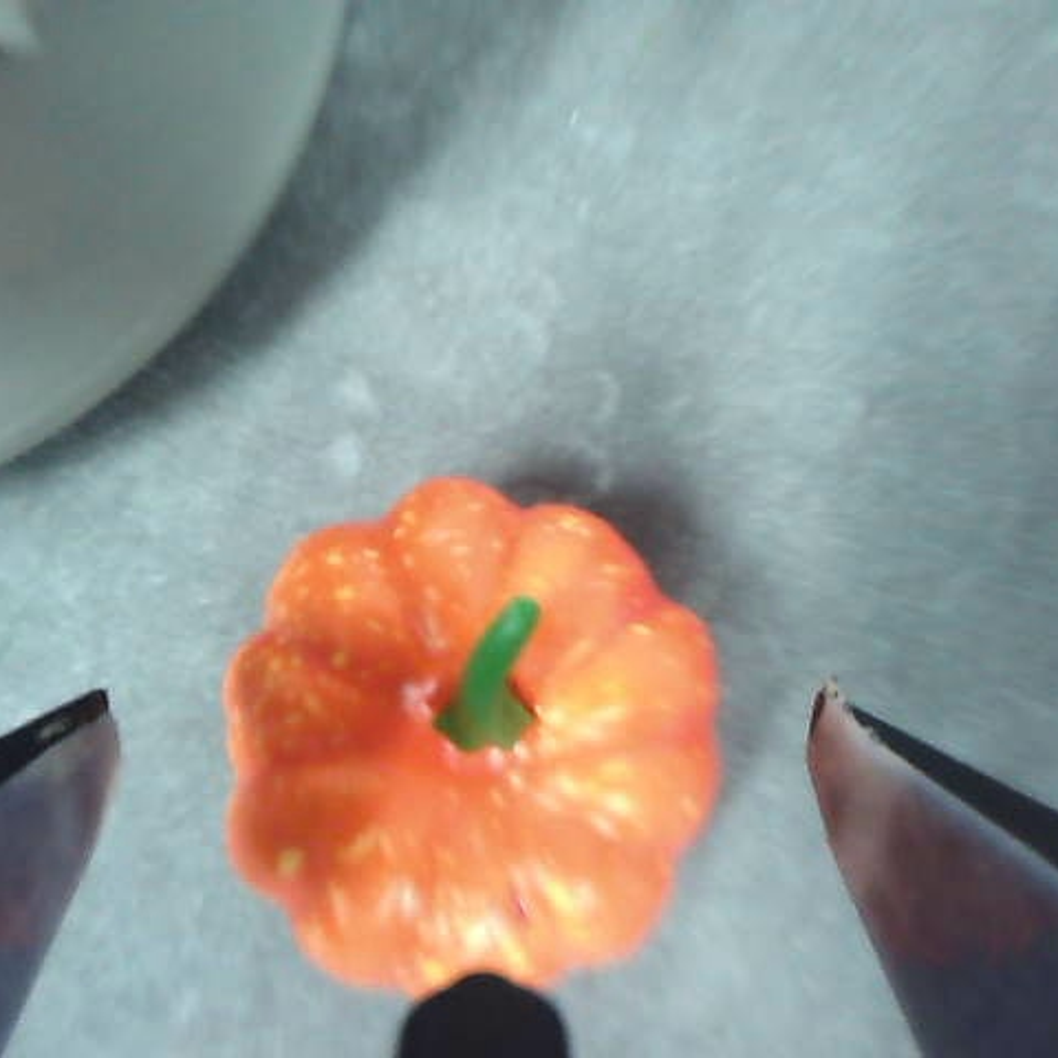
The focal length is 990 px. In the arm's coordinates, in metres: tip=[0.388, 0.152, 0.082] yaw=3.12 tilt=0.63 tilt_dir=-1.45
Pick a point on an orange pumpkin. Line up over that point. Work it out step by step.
Orange pumpkin: pixel (477, 781)
Where the gripper would land: (473, 722)
Offset right in the picture: about 0.000 m
Offset up in the picture: about -0.008 m
Picture right, in the arm's axes = (cos(yaw), sin(yaw)) = (cos(3.12), sin(3.12)) = (-1.000, 0.022)
Picture up, in the arm's axes = (-sin(yaw), cos(yaw)) = (-0.022, -1.000)
Move = offset right * picture right + offset up * picture up = 0.000 * (-1.000, 0.022) + (-0.008) * (-0.022, -1.000) = (0.000, 0.008) m
Target = tip + move = (0.388, 0.152) + (0.000, 0.008) = (0.388, 0.160) m
Distance to move = sqrt(0.000^2 + 0.008^2) = 0.008 m
Lined up already (within 0.02 m)? 0.008 < 0.02, so yes
